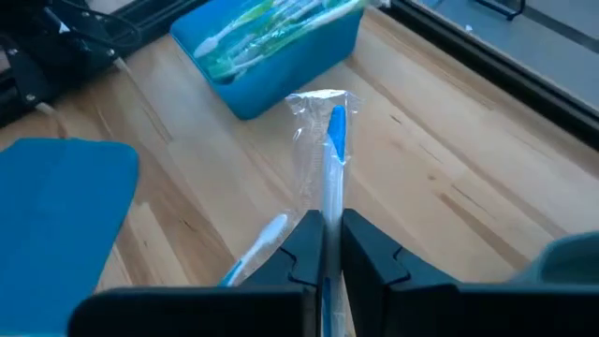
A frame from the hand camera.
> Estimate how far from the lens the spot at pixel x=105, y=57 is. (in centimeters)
Somewhere near 38.0 centimeters.
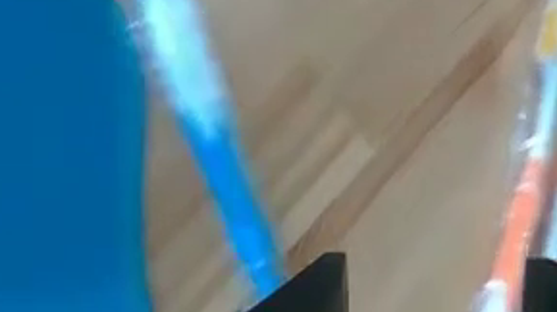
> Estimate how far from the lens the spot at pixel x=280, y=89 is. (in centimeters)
Somewhere near 19.4 centimeters.
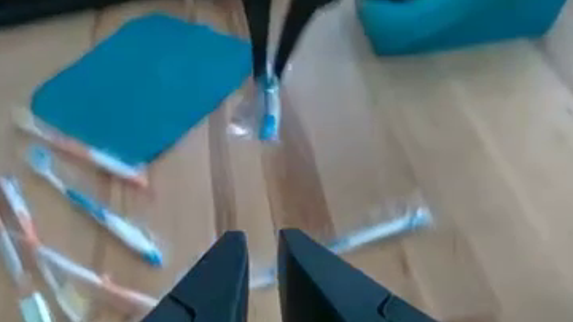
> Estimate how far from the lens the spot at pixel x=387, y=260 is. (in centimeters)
Somewhere near 37.0 centimeters.
